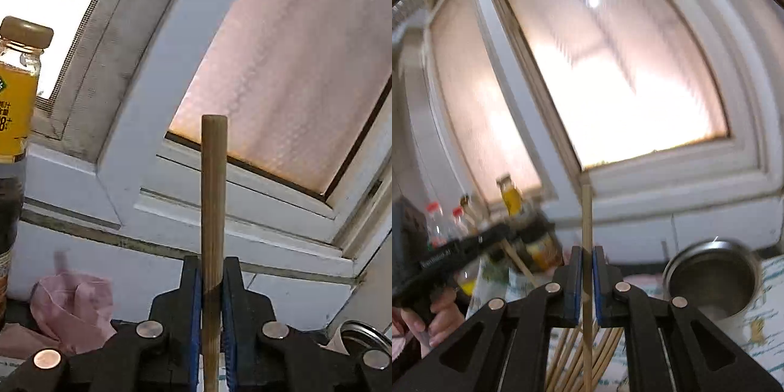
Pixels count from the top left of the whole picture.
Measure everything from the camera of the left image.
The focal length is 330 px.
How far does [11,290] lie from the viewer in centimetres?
26.7

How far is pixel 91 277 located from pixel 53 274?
1.38 inches

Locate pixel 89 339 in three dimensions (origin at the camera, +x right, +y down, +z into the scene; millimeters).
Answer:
(-90, 122, 252)

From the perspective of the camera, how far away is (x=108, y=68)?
0.229m

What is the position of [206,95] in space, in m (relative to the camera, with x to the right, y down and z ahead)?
(0.011, -0.108, 0.345)

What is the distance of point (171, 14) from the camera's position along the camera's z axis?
20.4 centimetres

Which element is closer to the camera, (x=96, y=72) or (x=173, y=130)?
(x=96, y=72)

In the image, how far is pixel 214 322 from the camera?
10.7 centimetres

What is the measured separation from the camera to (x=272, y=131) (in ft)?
1.278

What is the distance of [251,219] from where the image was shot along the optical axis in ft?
1.329

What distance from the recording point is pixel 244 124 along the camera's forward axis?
0.375 meters

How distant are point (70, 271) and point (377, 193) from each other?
41.2 centimetres

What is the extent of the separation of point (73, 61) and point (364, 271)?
466 millimetres

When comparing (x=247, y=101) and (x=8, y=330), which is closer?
(x=8, y=330)

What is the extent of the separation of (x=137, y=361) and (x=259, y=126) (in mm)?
347

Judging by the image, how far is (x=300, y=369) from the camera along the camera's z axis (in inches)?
2.52

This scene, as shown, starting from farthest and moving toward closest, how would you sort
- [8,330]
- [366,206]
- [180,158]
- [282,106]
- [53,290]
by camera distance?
[366,206] → [282,106] → [180,158] → [53,290] → [8,330]

